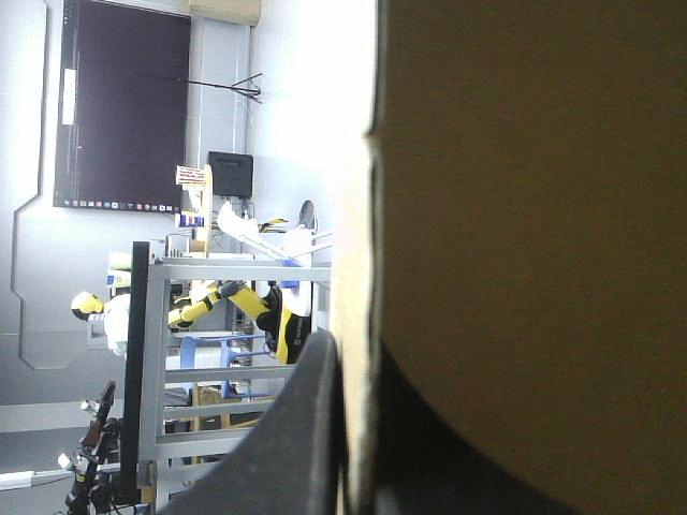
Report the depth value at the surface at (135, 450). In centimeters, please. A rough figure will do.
Roughly 236 centimeters from the viewpoint.

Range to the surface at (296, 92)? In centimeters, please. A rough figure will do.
Approximately 488 centimeters.

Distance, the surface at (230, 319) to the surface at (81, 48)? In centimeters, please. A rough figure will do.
About 293 centimeters, straight-line.

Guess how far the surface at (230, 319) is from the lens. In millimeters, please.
The camera is 5287 millimeters from the surface at (230, 319).

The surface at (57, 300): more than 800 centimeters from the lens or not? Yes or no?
No.

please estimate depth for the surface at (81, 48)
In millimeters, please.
Roughly 5031 millimeters.

